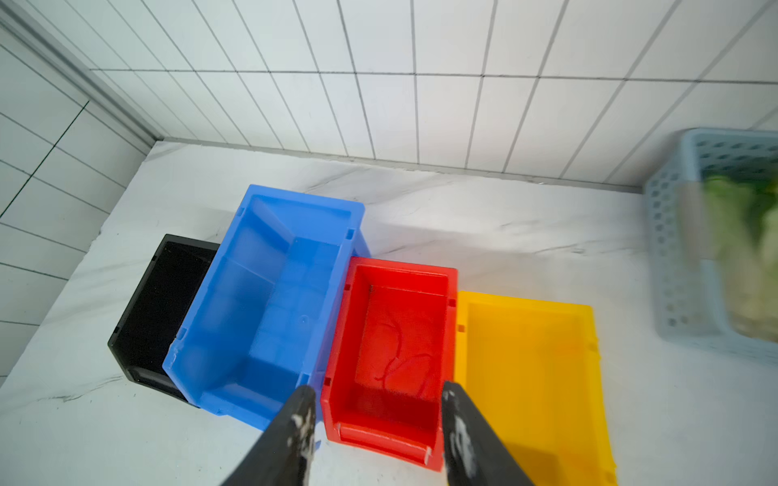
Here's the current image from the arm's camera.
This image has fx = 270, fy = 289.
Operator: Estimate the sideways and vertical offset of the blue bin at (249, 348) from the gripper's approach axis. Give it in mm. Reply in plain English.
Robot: In the gripper frame, pointing the fingers straight at the blue bin at (249, 348) calls for a shift of 176 millimetres to the left and 196 millimetres down.
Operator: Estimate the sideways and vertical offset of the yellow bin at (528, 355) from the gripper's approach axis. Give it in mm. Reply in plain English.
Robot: To line the gripper up with the yellow bin at (528, 355) in its own frame, it should move 170 millimetres to the right and 157 millimetres down.
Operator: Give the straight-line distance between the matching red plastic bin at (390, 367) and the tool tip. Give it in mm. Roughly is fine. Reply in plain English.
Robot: 252 millimetres.
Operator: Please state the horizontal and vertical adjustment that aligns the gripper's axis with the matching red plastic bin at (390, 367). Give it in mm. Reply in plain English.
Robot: The gripper should go 13 millimetres to the right and 185 millimetres down.
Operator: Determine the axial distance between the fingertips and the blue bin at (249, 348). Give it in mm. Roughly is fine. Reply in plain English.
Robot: The blue bin at (249, 348) is 207 millimetres ahead.
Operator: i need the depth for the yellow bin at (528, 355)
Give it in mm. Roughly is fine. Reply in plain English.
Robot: About 310 millimetres from the camera.
